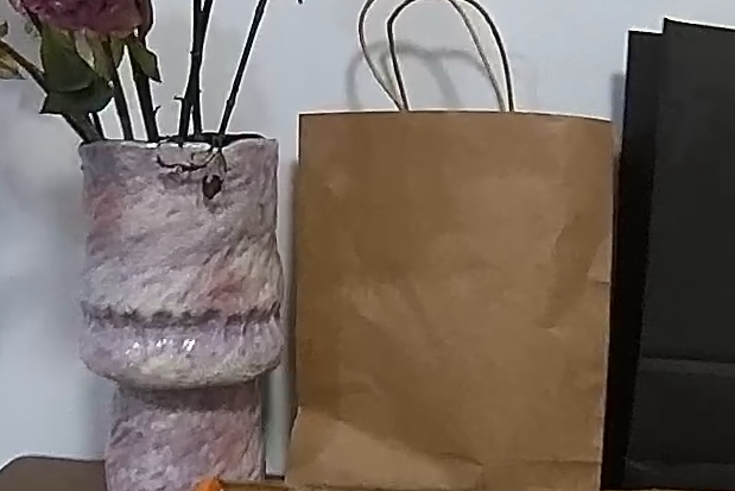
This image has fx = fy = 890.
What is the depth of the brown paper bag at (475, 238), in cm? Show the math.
Real size: about 20.6 cm
Endpoints: (295, 233), (610, 242)
Size in pixels = sqrt((610 - 295)^2 + (242 - 233)^2) = 315 px
Distance = focal length * real size / size in pixels = 890 * 20.6 / 315 = 58.2 cm
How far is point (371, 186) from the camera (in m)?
0.561
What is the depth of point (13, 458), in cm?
69.5
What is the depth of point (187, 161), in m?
0.489
